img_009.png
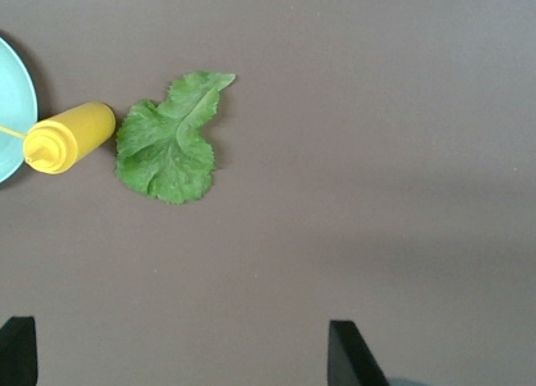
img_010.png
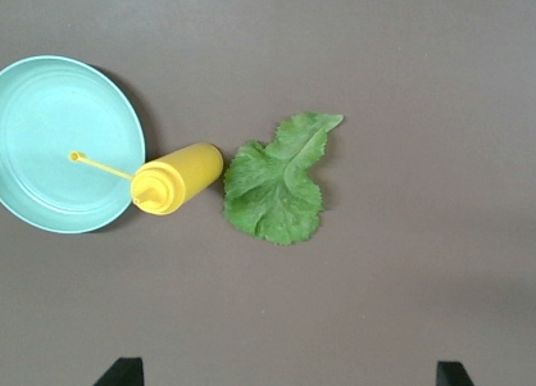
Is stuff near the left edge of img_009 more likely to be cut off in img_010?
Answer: no
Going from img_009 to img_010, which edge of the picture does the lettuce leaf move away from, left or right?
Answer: left
